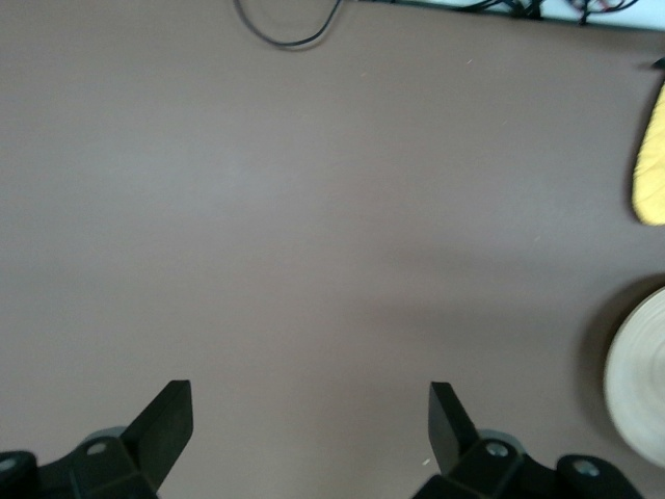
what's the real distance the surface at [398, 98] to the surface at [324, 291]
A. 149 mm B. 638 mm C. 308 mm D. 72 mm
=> C.
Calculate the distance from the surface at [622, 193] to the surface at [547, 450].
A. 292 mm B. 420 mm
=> B.
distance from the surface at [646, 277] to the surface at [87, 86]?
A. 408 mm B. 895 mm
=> B.
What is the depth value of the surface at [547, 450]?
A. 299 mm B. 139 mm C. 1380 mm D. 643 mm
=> D.
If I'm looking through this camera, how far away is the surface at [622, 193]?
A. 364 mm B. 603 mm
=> B.
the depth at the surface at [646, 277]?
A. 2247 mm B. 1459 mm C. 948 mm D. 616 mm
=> D.
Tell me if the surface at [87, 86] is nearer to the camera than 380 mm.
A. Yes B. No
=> B.
